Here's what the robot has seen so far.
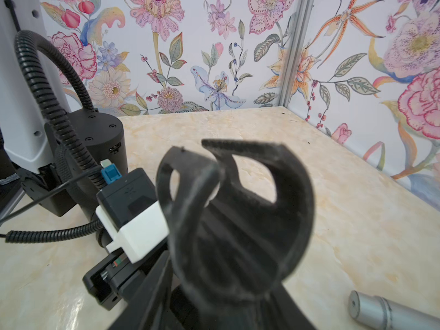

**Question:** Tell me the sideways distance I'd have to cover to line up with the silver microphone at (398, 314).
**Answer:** 7.2 inches right

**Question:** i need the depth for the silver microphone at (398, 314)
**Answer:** 7.1 inches

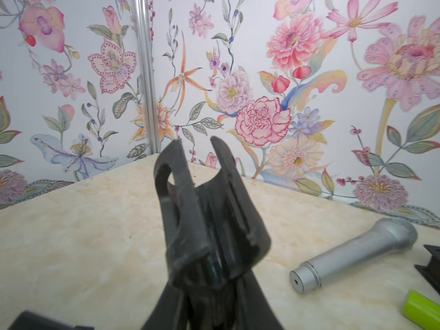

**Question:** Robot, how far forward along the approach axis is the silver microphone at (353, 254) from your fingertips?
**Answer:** 4.8 inches

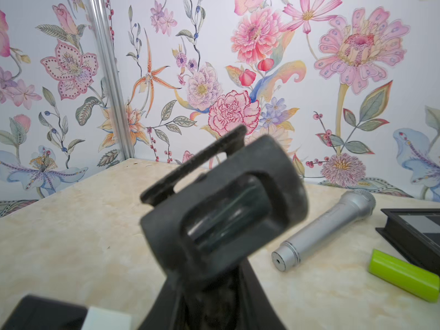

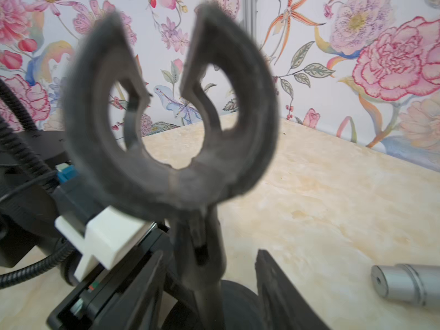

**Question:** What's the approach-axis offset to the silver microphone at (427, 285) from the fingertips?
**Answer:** 1.4 inches

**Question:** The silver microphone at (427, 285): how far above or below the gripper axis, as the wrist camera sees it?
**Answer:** 2.9 inches down

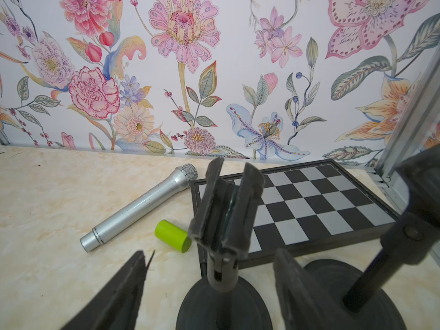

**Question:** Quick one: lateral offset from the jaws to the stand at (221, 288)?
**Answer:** 0.3 inches right

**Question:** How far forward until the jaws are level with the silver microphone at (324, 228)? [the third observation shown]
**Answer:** 6.0 inches

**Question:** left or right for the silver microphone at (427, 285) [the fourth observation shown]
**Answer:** Right

